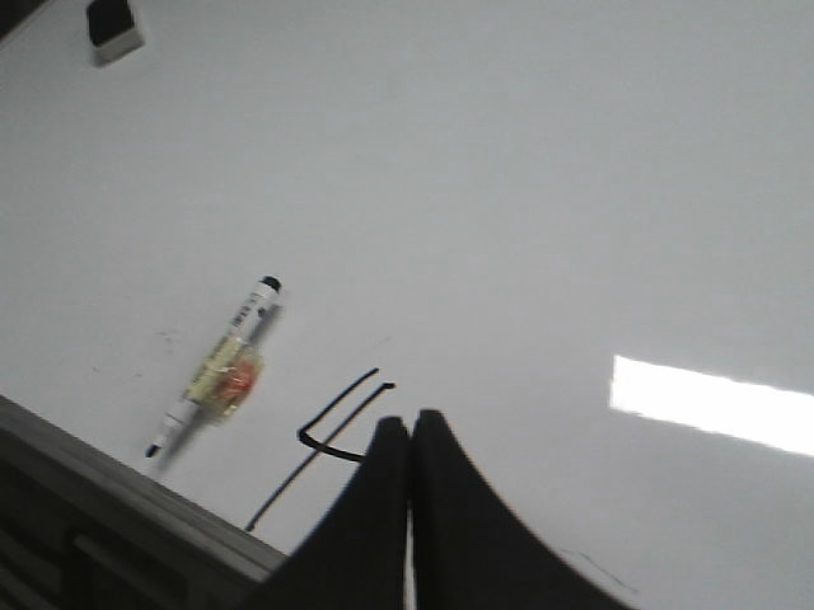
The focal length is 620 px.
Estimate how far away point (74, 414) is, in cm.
42.7
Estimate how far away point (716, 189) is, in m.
0.377
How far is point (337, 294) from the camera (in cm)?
42.1
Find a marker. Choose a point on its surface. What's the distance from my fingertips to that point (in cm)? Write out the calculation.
Where the fingertips would meet: pixel (415, 460), depth ≈ 11.7 cm
Marker: pixel (249, 317), depth ≈ 40.4 cm
Ahead = object depth − fingertip depth = 40.4 − 11.7 = 28.7 cm
Right of the fingertips ≈ -10.6 cm
Down from the fingertips ≈ -1.5 cm
Straight-line distance = √(ahead² + right² + down²) = √(28.7² + (-10.6)² + (-1.5)²) = 30.6 cm
